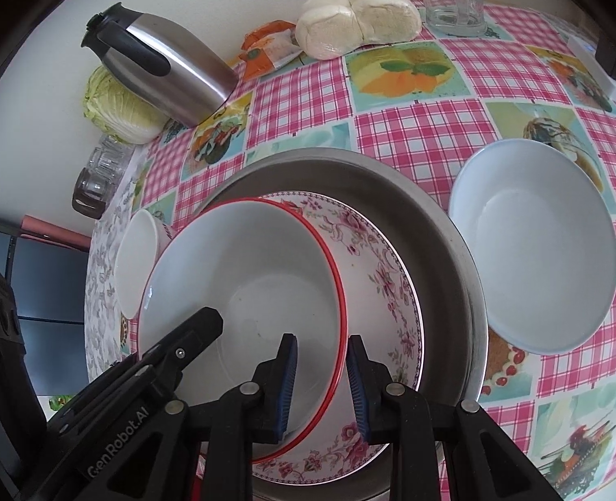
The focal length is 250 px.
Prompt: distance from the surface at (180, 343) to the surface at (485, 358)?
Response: Around 14 centimeters.

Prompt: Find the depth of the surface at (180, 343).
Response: Around 11 centimeters.

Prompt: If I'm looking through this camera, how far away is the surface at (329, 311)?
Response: Around 13 centimeters.

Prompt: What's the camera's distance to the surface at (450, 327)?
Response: Around 9 centimeters.

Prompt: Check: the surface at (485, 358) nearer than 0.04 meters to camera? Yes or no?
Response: No.

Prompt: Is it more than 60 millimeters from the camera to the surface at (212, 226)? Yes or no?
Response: Yes.

